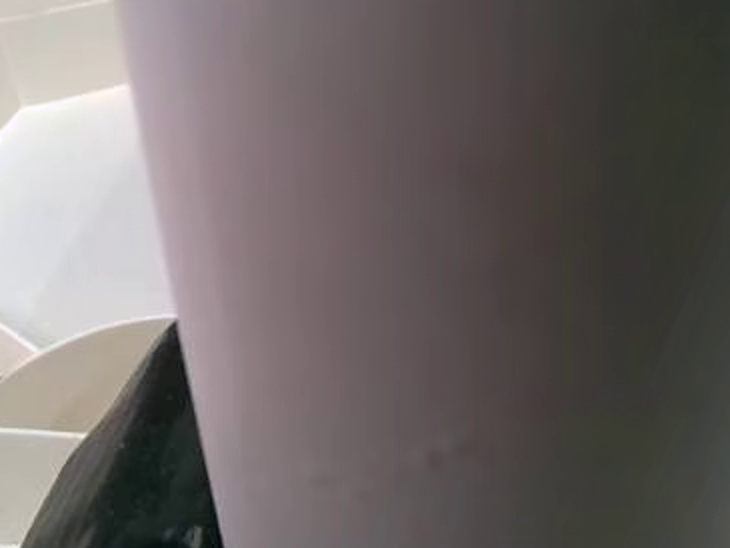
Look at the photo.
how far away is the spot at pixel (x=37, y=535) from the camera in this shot That's 0.063 m.
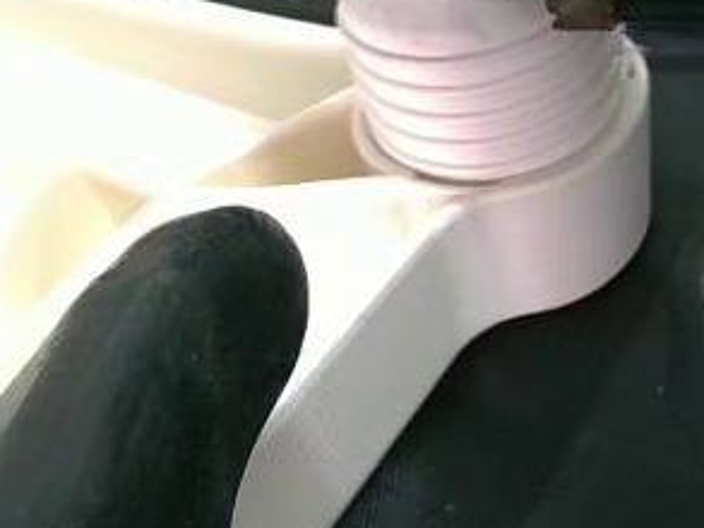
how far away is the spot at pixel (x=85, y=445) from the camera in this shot That's 0.065 m.
